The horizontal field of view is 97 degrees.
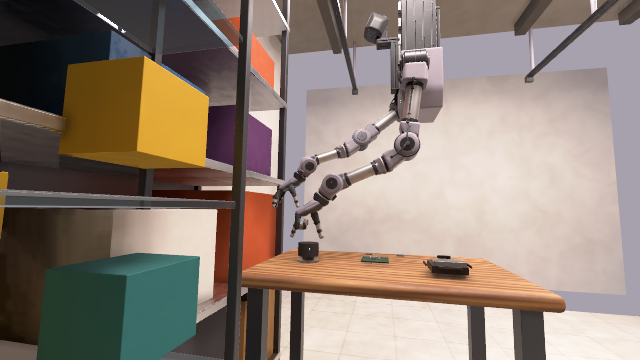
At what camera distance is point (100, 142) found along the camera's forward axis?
18.47 inches

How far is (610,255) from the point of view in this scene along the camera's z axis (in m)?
3.738

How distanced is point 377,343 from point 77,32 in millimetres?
2518

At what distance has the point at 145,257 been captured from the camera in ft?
1.910

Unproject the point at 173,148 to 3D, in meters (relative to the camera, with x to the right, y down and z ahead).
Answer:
(-0.272, -0.059, 0.531)

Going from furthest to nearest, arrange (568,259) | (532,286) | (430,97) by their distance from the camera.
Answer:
1. (568,259)
2. (430,97)
3. (532,286)

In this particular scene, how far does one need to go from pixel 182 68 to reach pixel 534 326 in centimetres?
143.5

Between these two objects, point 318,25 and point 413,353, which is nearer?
point 413,353

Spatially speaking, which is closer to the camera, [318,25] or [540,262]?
[318,25]

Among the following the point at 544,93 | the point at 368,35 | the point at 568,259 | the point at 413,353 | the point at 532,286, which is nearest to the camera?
the point at 532,286

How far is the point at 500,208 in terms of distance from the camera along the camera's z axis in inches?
160.17

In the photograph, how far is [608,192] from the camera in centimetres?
381.2

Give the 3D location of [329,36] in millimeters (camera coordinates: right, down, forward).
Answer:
(100, -1514, 3017)

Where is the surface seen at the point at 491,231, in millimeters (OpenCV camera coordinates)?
(2438, 732, 4064)

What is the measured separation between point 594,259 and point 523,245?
83.5 cm

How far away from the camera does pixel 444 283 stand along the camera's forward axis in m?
0.767

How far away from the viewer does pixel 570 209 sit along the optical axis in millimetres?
3885

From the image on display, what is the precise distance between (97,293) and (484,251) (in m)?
4.578

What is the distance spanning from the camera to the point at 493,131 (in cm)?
418.8

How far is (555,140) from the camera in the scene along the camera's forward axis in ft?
13.142

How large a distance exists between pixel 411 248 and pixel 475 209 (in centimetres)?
107.4

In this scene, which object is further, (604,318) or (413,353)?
(604,318)

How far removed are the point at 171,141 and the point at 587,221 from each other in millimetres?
5117
